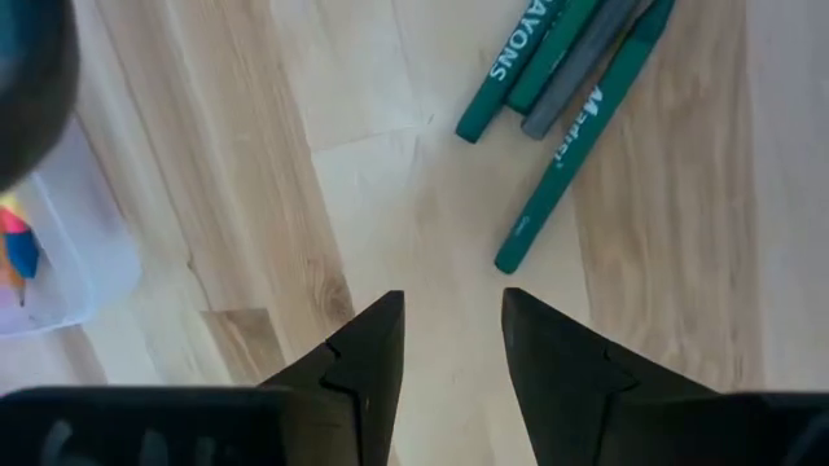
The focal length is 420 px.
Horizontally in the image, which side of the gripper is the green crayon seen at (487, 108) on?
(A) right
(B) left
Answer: A
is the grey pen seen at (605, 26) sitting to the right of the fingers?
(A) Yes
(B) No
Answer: A
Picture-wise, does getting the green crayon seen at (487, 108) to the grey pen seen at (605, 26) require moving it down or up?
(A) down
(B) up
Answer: B
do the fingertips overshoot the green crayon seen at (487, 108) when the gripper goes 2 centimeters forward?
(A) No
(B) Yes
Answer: A
